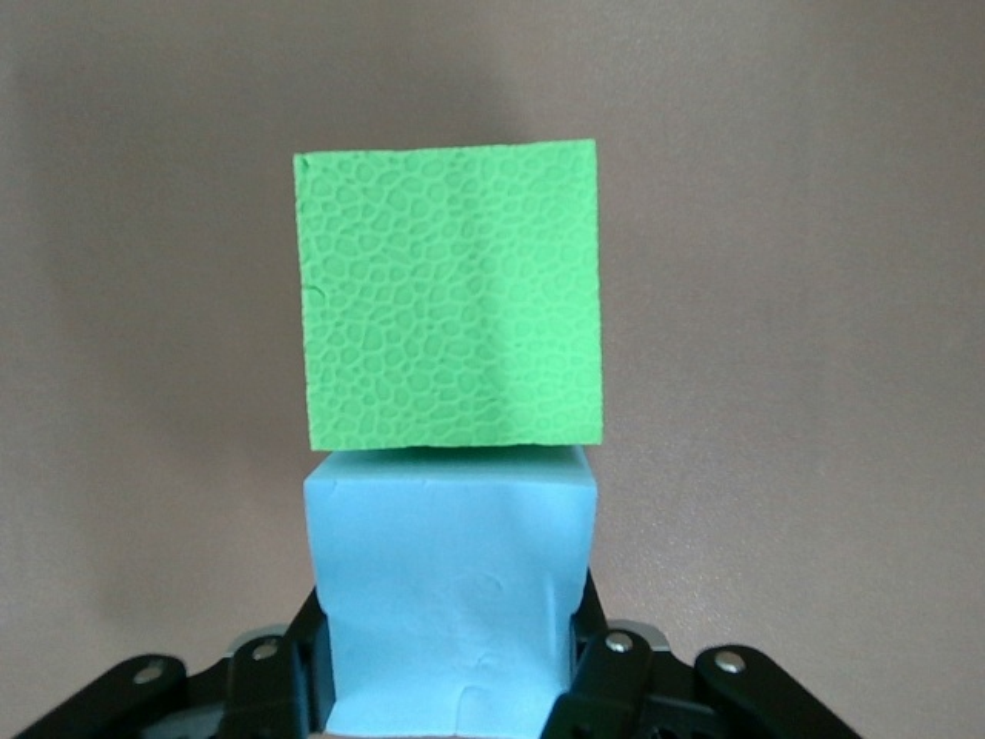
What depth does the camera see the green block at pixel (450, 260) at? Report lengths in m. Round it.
0.12

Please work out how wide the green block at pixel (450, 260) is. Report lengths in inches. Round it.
2

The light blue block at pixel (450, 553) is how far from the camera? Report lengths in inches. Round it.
5

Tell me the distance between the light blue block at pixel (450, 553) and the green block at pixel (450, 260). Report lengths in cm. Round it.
6

